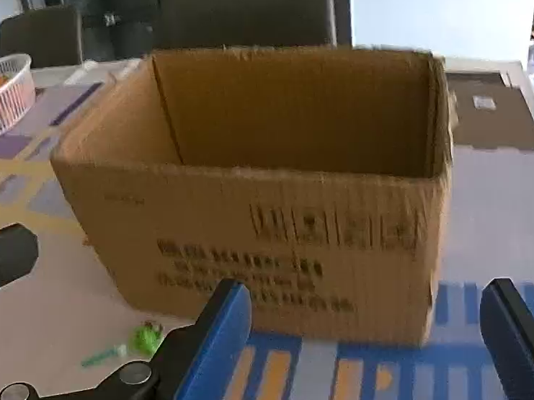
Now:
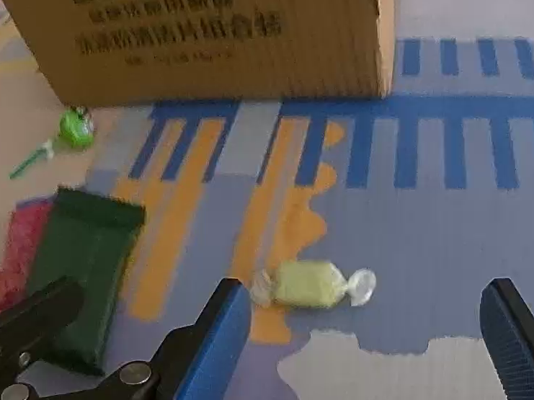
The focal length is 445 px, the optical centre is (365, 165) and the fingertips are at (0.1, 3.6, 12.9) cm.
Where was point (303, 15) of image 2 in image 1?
[373, 305]
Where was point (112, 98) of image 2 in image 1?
[179, 312]
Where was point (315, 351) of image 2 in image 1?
out of view
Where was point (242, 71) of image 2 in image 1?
[309, 322]
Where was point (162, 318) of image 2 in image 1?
out of view
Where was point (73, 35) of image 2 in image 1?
[154, 270]
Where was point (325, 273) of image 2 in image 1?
out of view
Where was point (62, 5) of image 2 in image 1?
[146, 247]
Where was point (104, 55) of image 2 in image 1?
[182, 289]
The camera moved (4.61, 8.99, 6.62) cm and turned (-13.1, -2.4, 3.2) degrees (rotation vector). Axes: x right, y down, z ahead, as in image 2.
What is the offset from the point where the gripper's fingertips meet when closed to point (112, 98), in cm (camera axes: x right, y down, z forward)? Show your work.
Match in image 1: (179, 312)
Lens distortion: too large to triangulate
Depth ≈ 25.3 cm
Right of the camera ≈ -16.4 cm
Down from the camera ≈ -4.3 cm
From the fingertips = (right, down, depth) - fingertips = (-16.4, -4.3, 25.3) - (0.1, 3.6, 12.9) = (-16.5, -7.9, 12.4) cm
If I closed now, would that point be between the fingertips? no
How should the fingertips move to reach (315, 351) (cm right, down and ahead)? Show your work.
Match in image 1: out of view, so can't triangulate
Depth ≈ 15.5 cm
Right of the camera ≈ -1.9 cm
Down from the camera ≈ 6.9 cm
From the fingertips = (right, down, depth) - fingertips = (-1.9, 6.9, 15.5) - (0.1, 3.6, 12.9) = (-2.0, 3.3, 2.6) cm
If I closed now, would that point be between the fingertips? no
